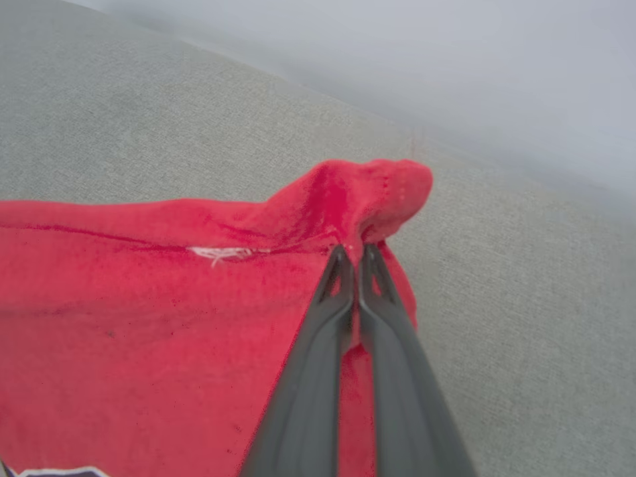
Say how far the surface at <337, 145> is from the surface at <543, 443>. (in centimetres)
About 30.1 centimetres apart.
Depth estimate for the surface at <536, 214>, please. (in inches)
The surface at <536, 214> sits about 11.6 inches away.
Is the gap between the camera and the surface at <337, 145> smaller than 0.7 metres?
yes
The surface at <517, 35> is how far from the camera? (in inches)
Looks like 13.2 inches.
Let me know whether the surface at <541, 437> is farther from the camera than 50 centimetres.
no
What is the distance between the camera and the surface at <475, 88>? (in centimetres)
I'd estimate 40.9 centimetres.
